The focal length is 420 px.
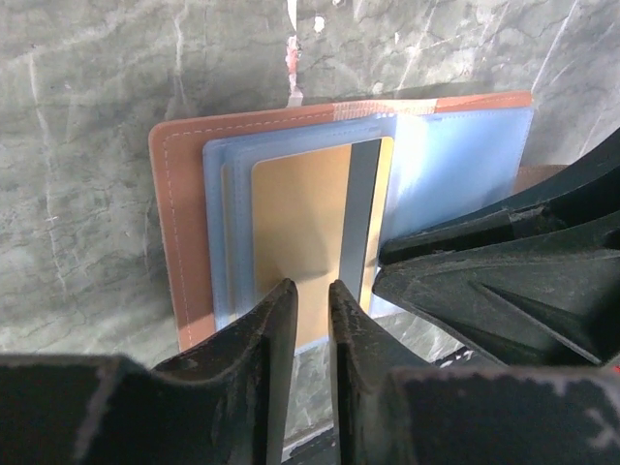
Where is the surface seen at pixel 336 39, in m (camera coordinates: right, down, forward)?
(0.008, -0.060, 0.129)

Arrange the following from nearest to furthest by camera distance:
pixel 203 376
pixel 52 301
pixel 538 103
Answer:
pixel 203 376 → pixel 52 301 → pixel 538 103

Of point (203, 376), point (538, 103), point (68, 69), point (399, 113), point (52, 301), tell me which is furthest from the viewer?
point (538, 103)

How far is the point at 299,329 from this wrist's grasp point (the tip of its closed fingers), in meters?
0.026

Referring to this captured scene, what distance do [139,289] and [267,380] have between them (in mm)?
70

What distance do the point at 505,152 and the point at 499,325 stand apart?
7.6cm

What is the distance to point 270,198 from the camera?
0.424 feet

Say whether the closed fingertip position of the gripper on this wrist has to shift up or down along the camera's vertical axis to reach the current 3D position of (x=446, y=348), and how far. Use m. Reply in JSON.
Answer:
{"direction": "down", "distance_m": 0.056}

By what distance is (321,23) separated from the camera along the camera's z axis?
0.125 metres

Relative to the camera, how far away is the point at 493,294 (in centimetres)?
14.4

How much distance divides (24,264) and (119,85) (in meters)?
0.055

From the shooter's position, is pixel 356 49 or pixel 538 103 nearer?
pixel 356 49

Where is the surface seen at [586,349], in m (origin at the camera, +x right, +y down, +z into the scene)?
(0.094, 0.040, 0.137)

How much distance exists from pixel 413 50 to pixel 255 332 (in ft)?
0.367

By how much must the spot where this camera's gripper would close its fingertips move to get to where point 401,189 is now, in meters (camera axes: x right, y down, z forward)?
(0.035, -0.035, 0.010)

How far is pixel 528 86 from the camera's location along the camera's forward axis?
186 millimetres

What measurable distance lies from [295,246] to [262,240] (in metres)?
0.014

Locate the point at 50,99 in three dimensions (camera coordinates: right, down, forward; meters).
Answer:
(-0.061, -0.031, 0.100)

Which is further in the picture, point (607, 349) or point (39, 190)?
point (607, 349)

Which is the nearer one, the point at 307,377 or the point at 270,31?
the point at 270,31

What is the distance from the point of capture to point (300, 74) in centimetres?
12.9

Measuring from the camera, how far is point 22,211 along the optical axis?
10.8 centimetres

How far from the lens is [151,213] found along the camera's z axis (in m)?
0.126

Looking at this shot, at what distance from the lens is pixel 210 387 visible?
0.045 m

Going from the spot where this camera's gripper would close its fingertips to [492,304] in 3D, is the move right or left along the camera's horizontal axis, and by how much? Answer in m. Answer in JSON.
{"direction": "right", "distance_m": 0.066}

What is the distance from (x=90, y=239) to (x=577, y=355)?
0.542ft

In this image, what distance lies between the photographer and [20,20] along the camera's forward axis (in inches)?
3.60
